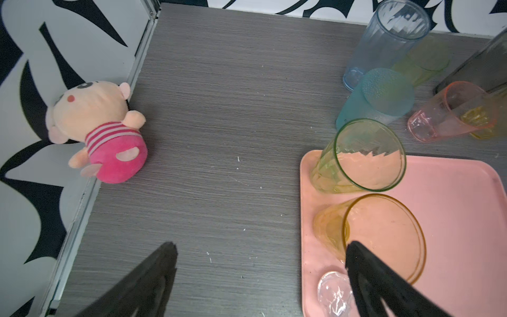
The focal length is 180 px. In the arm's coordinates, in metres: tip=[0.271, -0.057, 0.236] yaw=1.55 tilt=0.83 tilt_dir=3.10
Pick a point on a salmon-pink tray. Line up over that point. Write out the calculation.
Salmon-pink tray: at (451, 192)
Where the gripper would land: (254, 233)
Offset right in the picture ≈ 0.373 m
Offset up in the picture ≈ 0.064 m
Picture right, in the arm's axes = (cos(yaw), sin(yaw)) = (cos(1.55), sin(1.55)) = (0.021, 1.000)
Picture up, in the arm's axes = (-sin(yaw), cos(yaw)) = (-1.000, 0.021)
Move = offset right × picture right + offset up × picture up = 0.373 × (0.021, 1.000) + 0.064 × (-1.000, 0.021) = (-0.056, 0.374) m
New position = tip + move = (0.271, -0.057) + (-0.056, 0.374) = (0.215, 0.317) m
Length of the move = √((-0.056)² + 0.374²) = 0.378 m
Lined up before moving (within 0.02 m)? 0.378 ≥ 0.02, so no
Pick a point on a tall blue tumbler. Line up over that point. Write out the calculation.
Tall blue tumbler: at (398, 25)
Where the gripper would land: (254, 233)
Offset right in the picture ≈ 0.246 m
Offset up in the picture ≈ 0.309 m
Picture right, in the arm's axes = (cos(yaw), sin(yaw)) = (cos(1.55), sin(1.55)) = (0.021, 1.000)
Picture up, in the arm's axes = (-sin(yaw), cos(yaw)) = (-1.000, 0.021)
Move = offset right × picture right + offset up × picture up = 0.246 × (0.021, 1.000) + 0.309 × (-1.000, 0.021) = (-0.304, 0.252) m
New position = tip + move = (0.271, -0.057) + (-0.304, 0.252) = (-0.033, 0.195) m
Length of the move = √((-0.304)² + 0.252²) = 0.395 m
Lined up before moving (within 0.02 m)? 0.395 ≥ 0.02, so no
